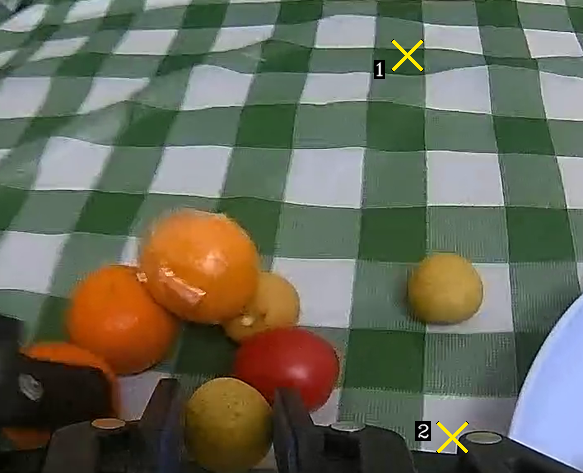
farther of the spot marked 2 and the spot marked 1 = The spot marked 1
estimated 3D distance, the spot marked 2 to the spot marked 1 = 21.5 cm
